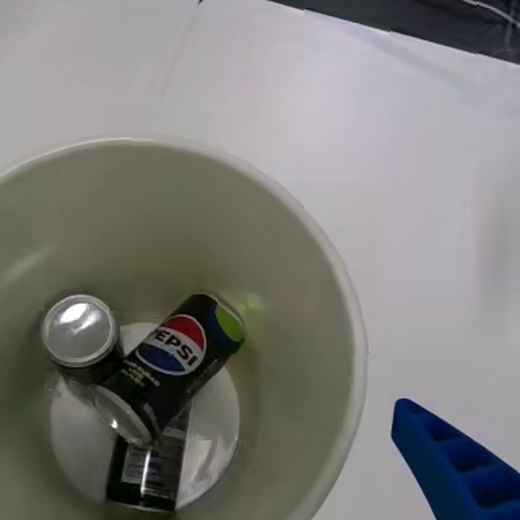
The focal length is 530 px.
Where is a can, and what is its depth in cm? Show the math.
Location: (162, 373)
Edge pixels: (142, 340), (196, 392)
Size in pixels = √((196 - 142)² + (392 - 340)²) = 75 px
Actual size ≈ 5.0 cm
Distance = focal length · actual size / size in pixels = 530 · 5.0 / 75 = 35.3 cm
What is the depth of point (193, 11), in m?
0.624
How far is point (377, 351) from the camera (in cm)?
46.7
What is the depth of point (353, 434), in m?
0.215
